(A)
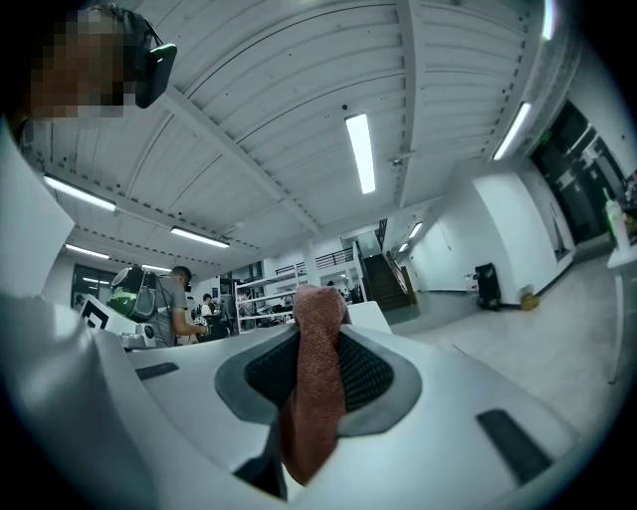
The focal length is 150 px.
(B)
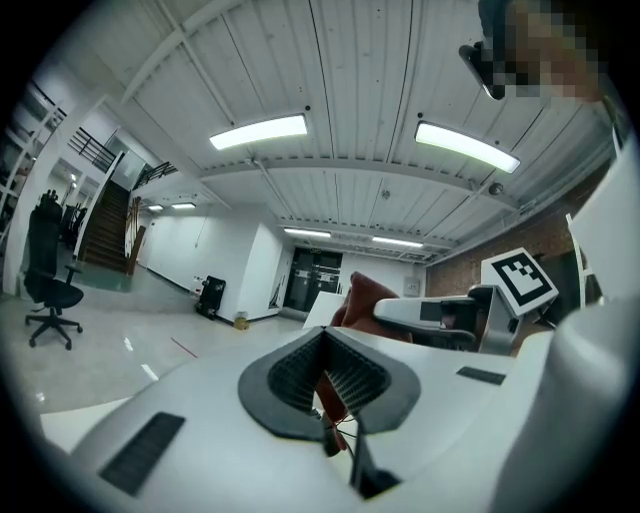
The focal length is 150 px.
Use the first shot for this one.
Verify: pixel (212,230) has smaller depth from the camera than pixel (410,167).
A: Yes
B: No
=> B
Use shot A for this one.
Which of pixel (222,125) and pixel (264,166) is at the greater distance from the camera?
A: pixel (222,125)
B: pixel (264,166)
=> B
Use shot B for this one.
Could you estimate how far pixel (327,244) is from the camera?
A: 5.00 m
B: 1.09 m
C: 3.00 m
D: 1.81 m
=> A
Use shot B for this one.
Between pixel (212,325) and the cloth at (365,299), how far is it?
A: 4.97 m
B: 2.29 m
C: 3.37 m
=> C
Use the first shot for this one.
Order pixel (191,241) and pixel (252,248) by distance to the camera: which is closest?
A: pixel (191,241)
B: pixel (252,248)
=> A
